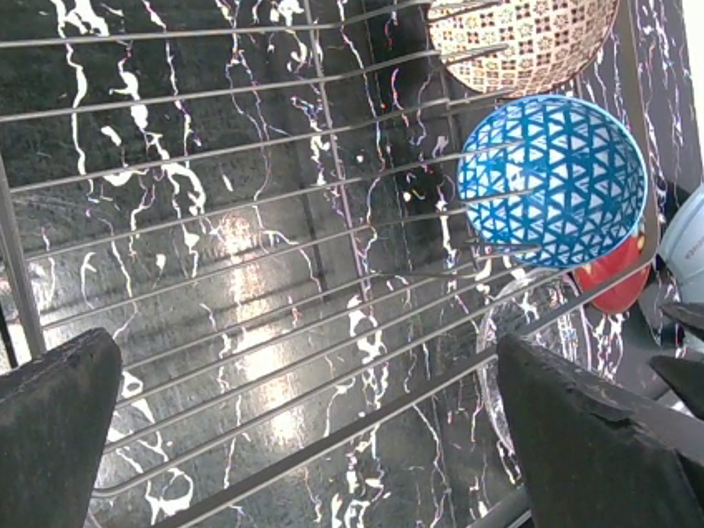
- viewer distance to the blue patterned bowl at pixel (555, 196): 41.7 centimetres.
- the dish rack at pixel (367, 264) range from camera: 42.9 centimetres.
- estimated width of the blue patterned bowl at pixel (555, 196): 11.6 centimetres.
